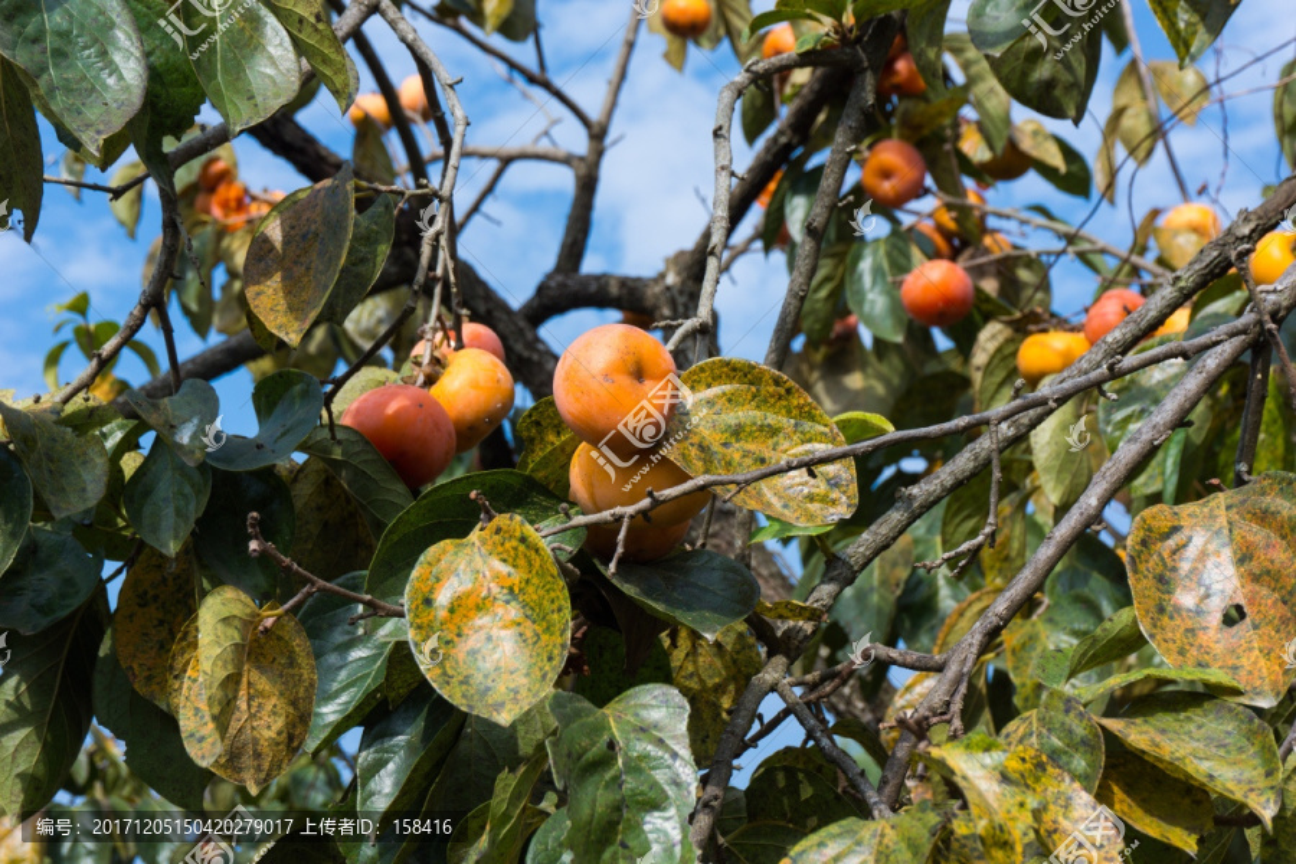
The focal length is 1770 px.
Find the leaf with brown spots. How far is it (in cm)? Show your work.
Location: (490, 618)
Endpoints: (486, 526), (496, 722)
Apparent span = √((496 - 486)² + (722 - 526)²) = 196 px
Real span ≈ 8.7 cm
Distance = focal length × real span / apparent span = 1770 × 8.7 / 196 = 78.6 cm
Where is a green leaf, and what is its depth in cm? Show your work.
Location: (455, 522)
Endpoints: (369, 568), (542, 487)
Apparent span = √((542 - 369)² + (568 - 487)²) = 191 px
Real span ≈ 9.5 cm
Distance = focal length × real span / apparent span = 1770 × 9.5 / 191 = 88.0 cm
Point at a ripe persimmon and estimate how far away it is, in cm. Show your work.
Location: (631, 486)
Endpoints: (568, 471), (706, 501)
Apparent span = √((706 - 568)² + (501 - 471)²) = 141 px
Real span ≈ 7.0 cm
Distance = focal length × real span / apparent span = 1770 × 7.0 / 141 = 87.9 cm
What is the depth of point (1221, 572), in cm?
88.2
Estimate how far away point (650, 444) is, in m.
0.86
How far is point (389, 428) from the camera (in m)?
1.03
